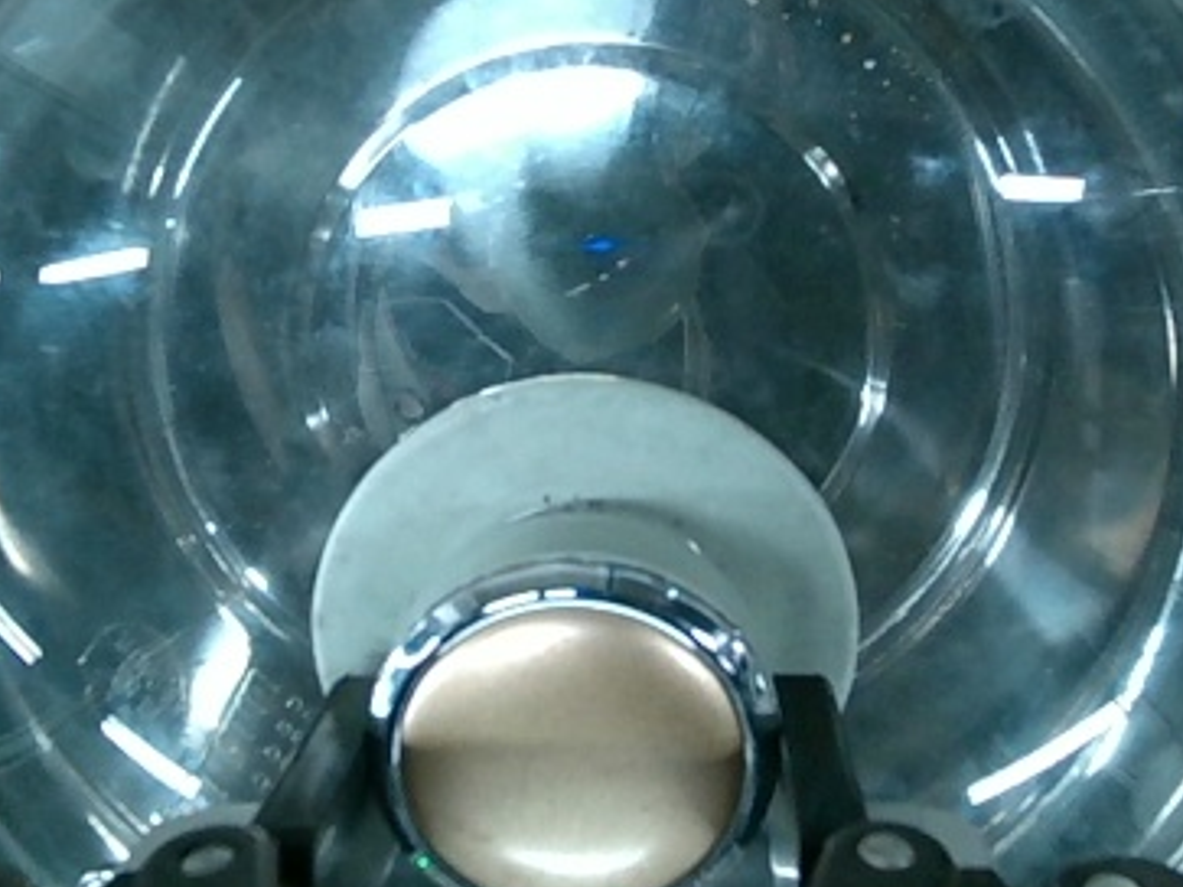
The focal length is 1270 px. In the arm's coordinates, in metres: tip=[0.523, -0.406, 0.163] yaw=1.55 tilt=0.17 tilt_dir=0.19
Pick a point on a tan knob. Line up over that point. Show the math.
Tan knob: at (575, 774)
Going straight down, the gripper lands at: (579, 742)
Error right in the image: about 0.001 m
Error up in the image: about 0.013 m, ignoring height (the point only appears below the landing spot because of the viewpoint)
Image right, in the arm's axes = (cos(yaw), sin(yaw)) = (cos(1.55), sin(1.55)) = (0.021, 1.000)
Image up, in the arm's axes = (-sin(yaw), cos(yaw)) = (-1.000, 0.021)
Move = error right * image right + error up * image up = 0.001 * (0.021, 1.000) + 0.013 * (-1.000, 0.021) = (-0.013, 0.001) m
Goal = tip + move = (0.523, -0.406) + (-0.013, 0.001) = (0.510, -0.405) m
Distance to move = sqrt((-0.013)^2 + 0.001^2) = 0.013 m
Lined up before moving (within 0.02 m)? 0.013 < 0.02, so yes
